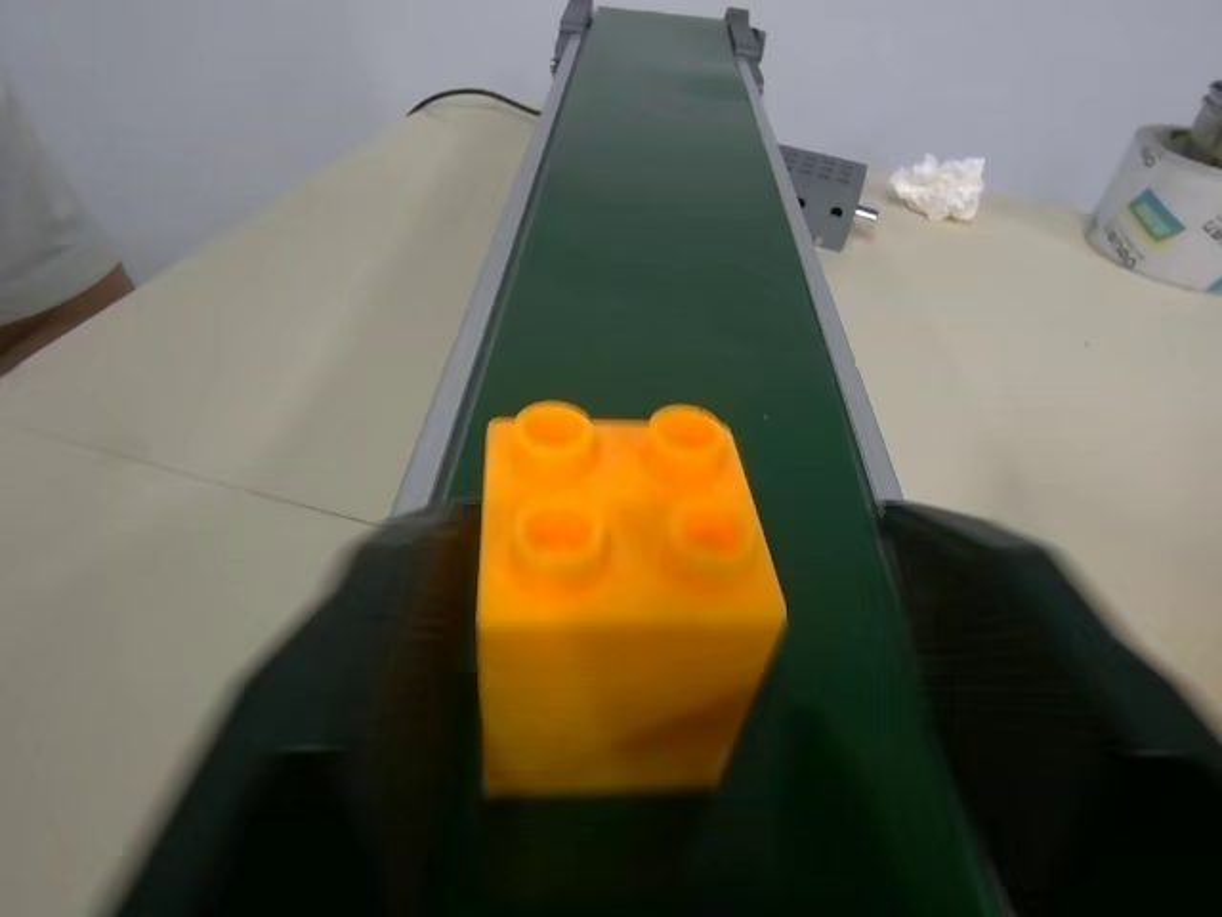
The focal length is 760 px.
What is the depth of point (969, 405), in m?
0.310
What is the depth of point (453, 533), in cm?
9.1
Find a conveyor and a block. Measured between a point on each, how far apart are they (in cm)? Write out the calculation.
Conveyor: pixel (659, 270), depth: about 19.0 cm
Block: pixel (627, 595), depth: about 7.8 cm
Difference across the image: about 6.3 cm
Depth difference = 19.0 - 7.8 = 11.2 cm
Distance = sqrt(difference across the image^2 + depth difference^2) = sqrt(6.3^2 + 11.2^2) = 12.9 cm
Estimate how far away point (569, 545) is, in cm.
8.1
